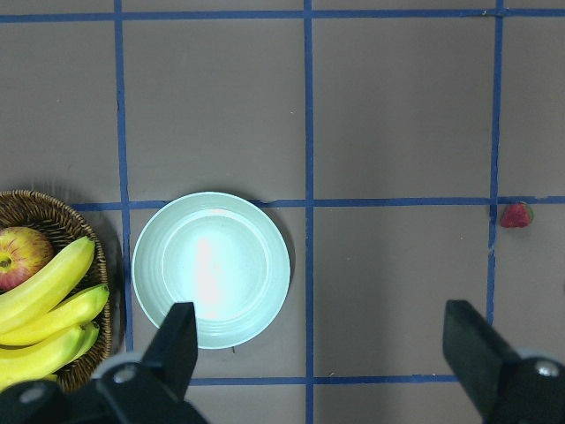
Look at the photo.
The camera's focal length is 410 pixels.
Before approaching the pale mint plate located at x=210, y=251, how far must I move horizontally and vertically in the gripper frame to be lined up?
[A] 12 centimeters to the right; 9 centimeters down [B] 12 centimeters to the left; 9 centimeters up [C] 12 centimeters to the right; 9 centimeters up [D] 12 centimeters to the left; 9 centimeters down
D
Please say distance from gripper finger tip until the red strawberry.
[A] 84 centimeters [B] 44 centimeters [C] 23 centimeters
B
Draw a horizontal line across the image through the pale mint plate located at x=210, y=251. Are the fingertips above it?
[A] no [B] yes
A
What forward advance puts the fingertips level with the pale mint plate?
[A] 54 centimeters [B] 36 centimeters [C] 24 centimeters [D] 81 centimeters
B
